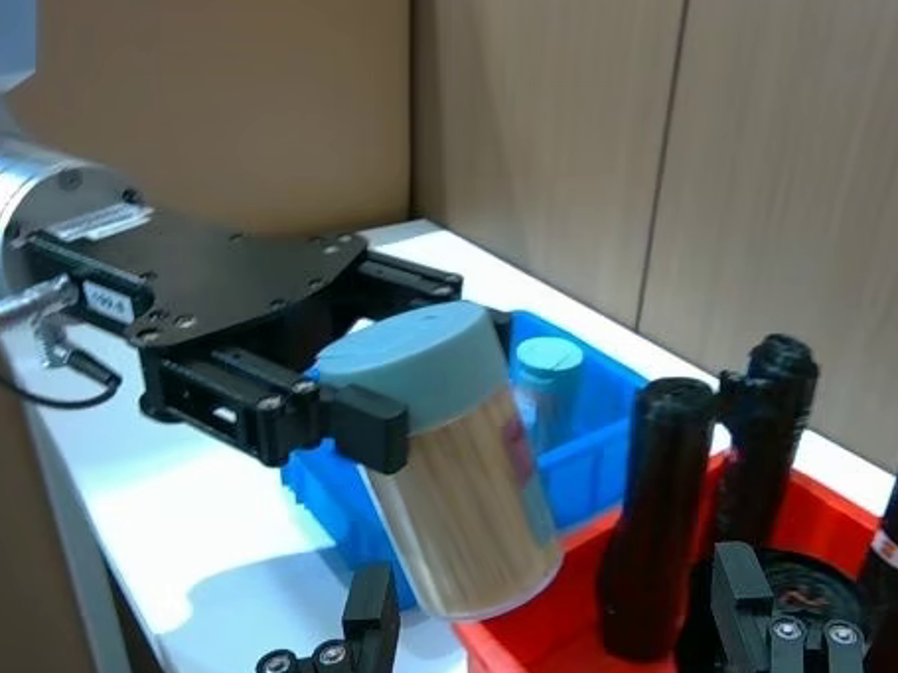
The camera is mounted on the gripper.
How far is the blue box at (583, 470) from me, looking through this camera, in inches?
19.8 inches
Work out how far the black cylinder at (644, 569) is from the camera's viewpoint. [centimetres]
40.1 centimetres
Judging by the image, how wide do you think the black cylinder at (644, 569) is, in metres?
0.038 metres
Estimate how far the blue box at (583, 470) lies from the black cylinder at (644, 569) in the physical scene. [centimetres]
11.1 centimetres
